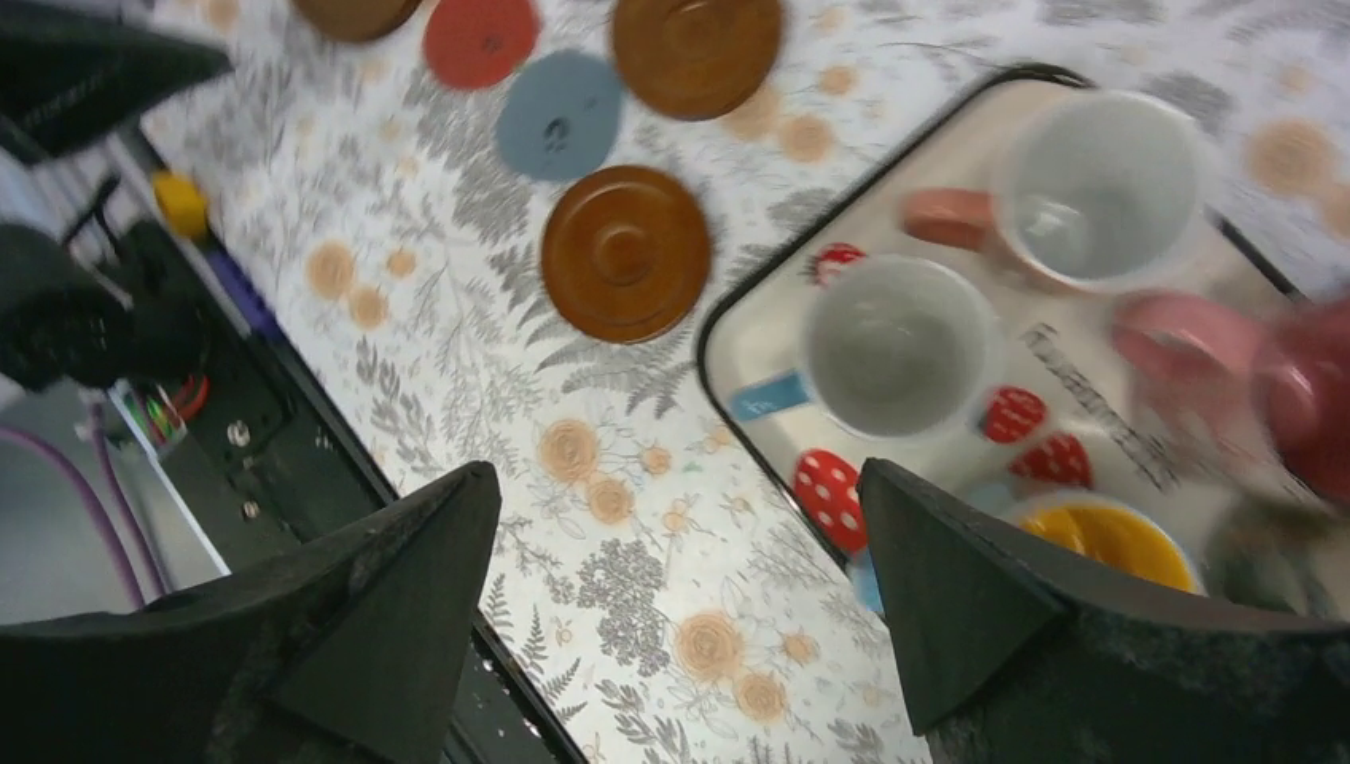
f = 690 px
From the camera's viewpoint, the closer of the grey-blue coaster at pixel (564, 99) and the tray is the tray.
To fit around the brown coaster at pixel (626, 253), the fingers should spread 11cm.
